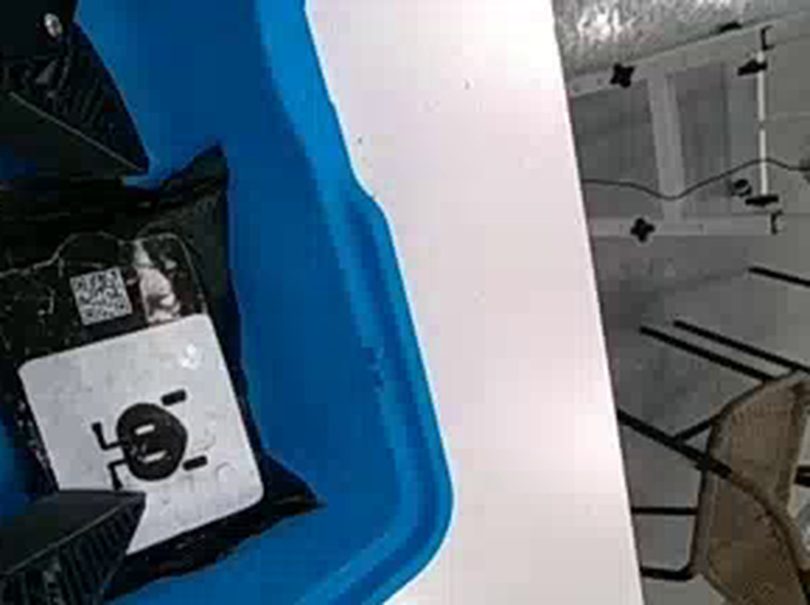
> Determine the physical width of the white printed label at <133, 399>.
5.5 cm
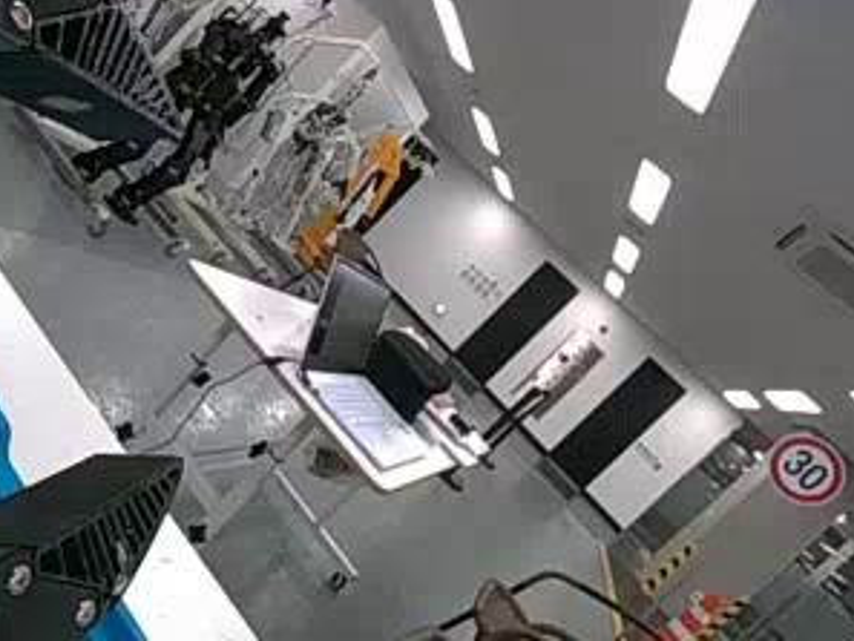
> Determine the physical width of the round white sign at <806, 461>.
45.6 cm
